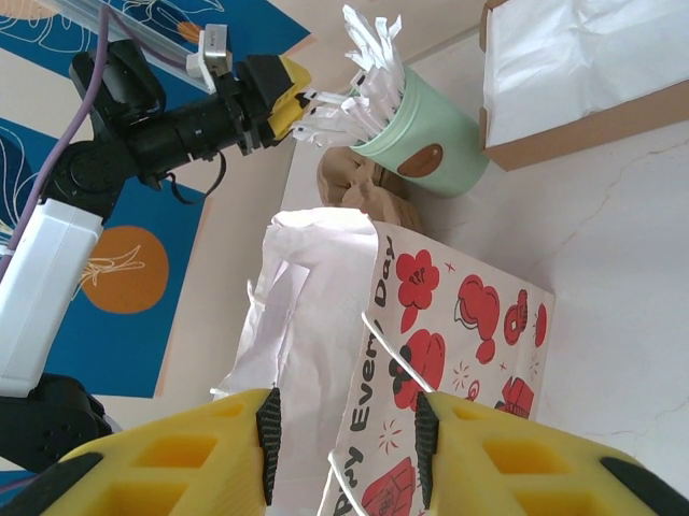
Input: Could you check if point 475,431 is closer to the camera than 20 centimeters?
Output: Yes
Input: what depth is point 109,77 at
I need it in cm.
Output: 38 centimeters
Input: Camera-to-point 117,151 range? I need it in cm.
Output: 39 centimeters
